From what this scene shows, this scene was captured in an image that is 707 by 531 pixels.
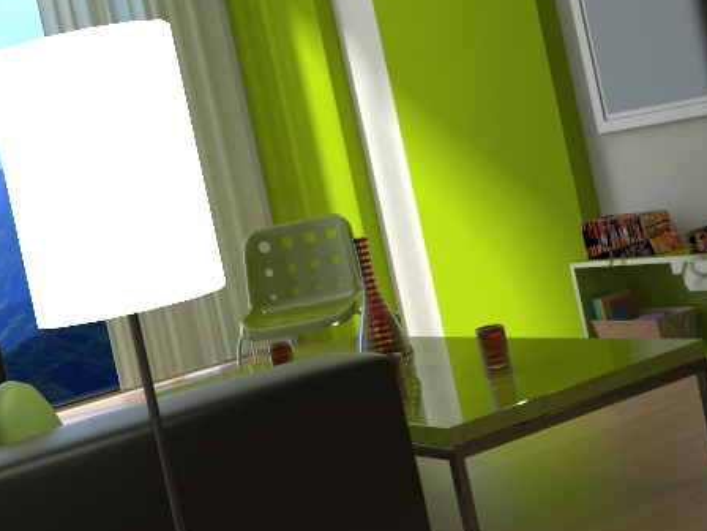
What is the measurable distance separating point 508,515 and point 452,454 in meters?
0.54

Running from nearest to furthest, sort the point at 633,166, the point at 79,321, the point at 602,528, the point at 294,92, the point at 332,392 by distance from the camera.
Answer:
the point at 79,321 < the point at 332,392 < the point at 602,528 < the point at 633,166 < the point at 294,92

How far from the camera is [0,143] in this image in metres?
1.96

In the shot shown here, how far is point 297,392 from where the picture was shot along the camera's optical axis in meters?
2.48

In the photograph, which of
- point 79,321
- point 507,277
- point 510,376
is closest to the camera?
point 79,321

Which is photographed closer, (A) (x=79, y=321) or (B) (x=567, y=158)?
(A) (x=79, y=321)

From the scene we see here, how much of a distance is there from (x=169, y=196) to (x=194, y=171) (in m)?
0.08

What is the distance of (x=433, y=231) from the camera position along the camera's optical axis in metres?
6.55

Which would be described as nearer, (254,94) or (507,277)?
(507,277)

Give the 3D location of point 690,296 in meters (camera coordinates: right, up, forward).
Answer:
(1.26, -0.11, 5.40)

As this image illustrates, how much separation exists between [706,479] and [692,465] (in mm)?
154

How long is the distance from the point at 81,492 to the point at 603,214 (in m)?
3.81

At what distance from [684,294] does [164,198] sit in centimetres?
380

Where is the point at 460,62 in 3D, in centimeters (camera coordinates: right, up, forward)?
(46, 88, 610)

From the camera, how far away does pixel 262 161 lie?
25.3 ft

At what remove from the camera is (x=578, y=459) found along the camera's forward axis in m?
4.07

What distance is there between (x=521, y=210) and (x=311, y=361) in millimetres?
3451

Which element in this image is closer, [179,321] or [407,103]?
[407,103]

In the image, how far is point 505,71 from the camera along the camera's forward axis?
19.2 ft

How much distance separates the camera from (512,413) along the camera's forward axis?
10.7ft

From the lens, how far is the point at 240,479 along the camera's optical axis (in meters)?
2.41

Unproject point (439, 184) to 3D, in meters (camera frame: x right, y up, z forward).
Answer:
(0.39, 0.37, 6.42)

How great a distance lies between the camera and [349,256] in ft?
18.2
